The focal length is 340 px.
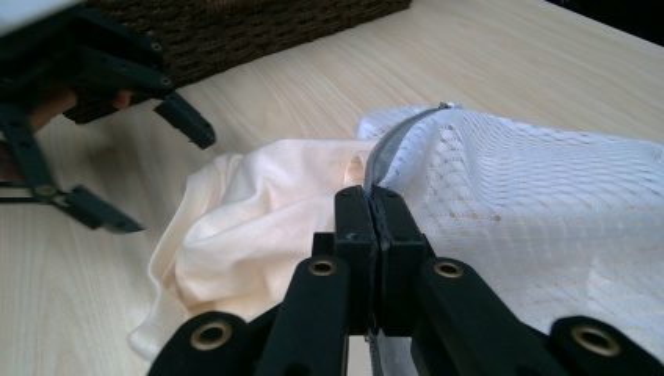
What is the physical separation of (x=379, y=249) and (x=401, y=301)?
12mm

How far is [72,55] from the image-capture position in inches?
6.99

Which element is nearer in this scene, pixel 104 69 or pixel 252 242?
pixel 252 242

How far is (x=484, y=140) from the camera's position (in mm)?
211

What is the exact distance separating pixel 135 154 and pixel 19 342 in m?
0.143

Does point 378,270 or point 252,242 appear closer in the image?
point 378,270

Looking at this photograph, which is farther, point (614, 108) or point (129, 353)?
point (614, 108)

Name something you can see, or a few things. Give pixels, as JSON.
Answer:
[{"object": "cream garment", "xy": [259, 212]}]

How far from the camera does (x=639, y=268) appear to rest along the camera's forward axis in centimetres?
18.8

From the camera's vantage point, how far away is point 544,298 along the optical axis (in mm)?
183

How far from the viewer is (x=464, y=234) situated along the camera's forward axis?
0.613 ft

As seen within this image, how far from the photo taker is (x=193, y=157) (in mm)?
269

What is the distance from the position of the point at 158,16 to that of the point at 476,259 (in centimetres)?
30.3

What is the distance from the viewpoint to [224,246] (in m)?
0.168

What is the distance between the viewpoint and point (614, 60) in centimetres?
31.7

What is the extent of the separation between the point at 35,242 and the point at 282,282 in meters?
0.186

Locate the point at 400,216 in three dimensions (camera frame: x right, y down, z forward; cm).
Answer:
(1.7, 0.7, 8.4)

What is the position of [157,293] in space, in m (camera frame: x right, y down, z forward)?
(-0.094, 0.057, 0.183)
